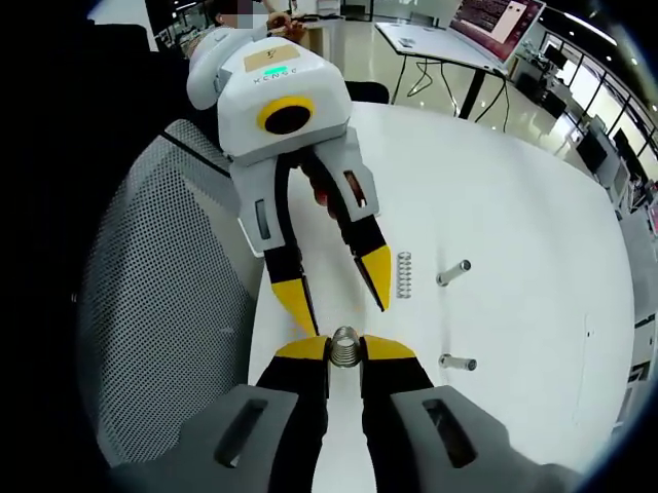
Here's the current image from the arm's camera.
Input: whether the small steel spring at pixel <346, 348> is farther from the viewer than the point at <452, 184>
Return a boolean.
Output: False
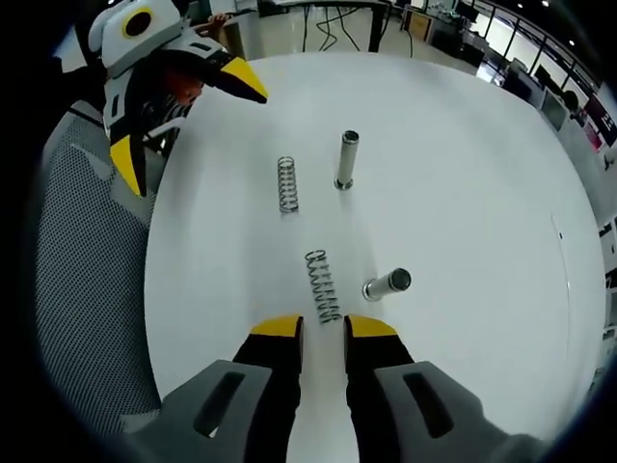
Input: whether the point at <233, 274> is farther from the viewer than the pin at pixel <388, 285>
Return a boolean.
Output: True
